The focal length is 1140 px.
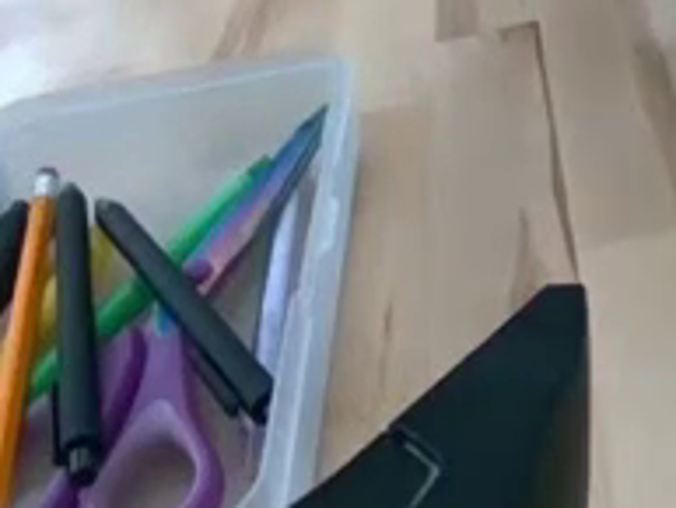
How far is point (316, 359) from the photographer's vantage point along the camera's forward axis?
31.9 centimetres

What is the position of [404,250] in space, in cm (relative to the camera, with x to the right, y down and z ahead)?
(2.2, -0.1, 36.7)

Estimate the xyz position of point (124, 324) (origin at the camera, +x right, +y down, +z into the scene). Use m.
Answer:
(-0.060, 0.020, 0.358)

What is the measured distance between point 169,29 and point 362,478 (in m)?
0.514

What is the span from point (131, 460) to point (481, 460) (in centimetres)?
24.6

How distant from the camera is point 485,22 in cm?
47.5

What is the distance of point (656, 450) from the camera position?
270 millimetres

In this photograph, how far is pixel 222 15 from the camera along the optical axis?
21.99 inches

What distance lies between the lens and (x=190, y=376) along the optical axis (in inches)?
12.93

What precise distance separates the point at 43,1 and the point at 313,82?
268 mm

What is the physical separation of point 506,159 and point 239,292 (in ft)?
0.321

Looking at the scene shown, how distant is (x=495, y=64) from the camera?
442 millimetres

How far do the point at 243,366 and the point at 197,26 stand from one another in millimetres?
285

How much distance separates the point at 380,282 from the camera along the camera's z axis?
0.357 metres

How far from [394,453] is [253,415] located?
0.230 m

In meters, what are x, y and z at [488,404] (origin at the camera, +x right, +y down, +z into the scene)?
(0.011, 0.011, 0.080)

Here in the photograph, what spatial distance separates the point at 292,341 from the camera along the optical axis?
308 millimetres

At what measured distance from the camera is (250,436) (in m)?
0.305
